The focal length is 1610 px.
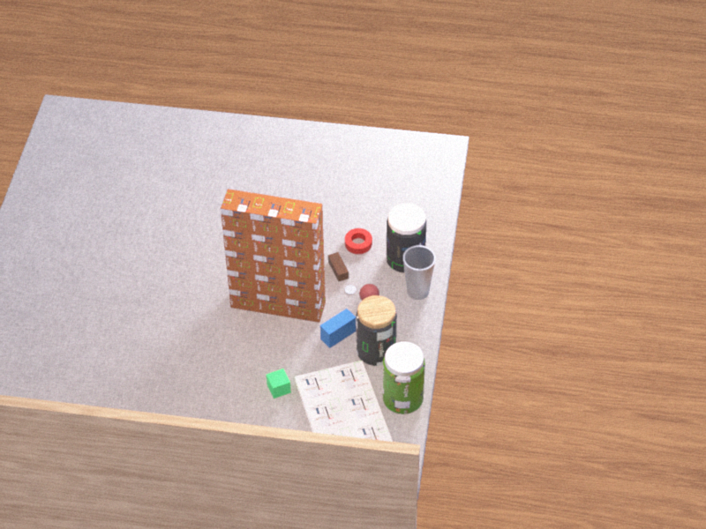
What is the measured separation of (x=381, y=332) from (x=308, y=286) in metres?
0.190

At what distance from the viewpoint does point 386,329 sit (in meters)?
3.183

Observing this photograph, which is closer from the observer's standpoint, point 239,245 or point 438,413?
point 239,245

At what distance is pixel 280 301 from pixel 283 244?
0.607 ft

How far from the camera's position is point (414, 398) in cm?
315.5

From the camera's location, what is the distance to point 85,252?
11.400 ft

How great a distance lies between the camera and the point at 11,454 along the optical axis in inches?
113.96

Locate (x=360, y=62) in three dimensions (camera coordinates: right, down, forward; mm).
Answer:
(24, -650, 5153)

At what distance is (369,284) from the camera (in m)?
3.360

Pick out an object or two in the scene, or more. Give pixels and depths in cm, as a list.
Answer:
- block (278, 383): 319.8 cm

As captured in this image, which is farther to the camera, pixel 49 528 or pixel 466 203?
pixel 466 203

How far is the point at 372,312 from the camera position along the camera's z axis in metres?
3.185

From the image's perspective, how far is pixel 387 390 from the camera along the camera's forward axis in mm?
3151

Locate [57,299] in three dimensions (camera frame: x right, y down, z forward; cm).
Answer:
(-62.3, 7.4, 339.1)

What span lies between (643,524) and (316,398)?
1226 mm

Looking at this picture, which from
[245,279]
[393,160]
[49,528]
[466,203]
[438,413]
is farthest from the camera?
[466,203]

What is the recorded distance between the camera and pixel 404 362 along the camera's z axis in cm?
310.2

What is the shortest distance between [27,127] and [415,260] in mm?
2013
